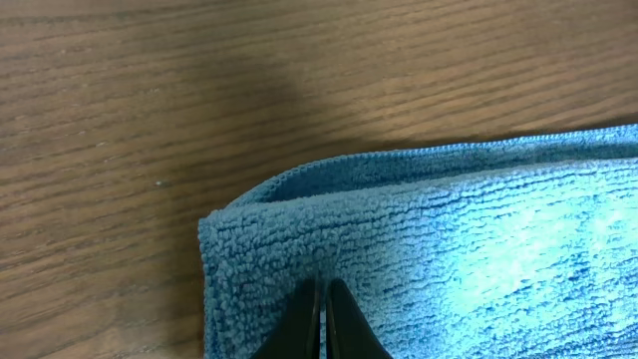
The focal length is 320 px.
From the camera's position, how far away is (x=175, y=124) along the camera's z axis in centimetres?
13.7

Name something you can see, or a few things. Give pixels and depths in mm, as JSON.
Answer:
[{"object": "blue cloth", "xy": [478, 248], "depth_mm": 122}]

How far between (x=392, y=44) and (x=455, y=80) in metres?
0.037

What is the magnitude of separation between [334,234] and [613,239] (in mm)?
129

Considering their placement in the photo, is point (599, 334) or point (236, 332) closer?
point (236, 332)

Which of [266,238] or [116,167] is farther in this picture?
[116,167]

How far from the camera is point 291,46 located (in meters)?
0.153

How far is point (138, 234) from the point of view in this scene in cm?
12.7

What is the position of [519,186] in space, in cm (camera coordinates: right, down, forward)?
(7.8, 0.3, 12.6)

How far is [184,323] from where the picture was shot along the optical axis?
12.4 centimetres

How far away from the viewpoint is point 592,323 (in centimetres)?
13.4

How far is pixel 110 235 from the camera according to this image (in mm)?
125

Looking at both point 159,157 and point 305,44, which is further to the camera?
point 305,44

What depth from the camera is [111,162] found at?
0.130 meters

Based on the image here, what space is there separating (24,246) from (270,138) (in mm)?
102

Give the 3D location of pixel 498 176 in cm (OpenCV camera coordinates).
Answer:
(6.9, -0.2, 12.5)

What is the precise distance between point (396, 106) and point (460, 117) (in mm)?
34

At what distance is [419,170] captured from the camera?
0.142 metres
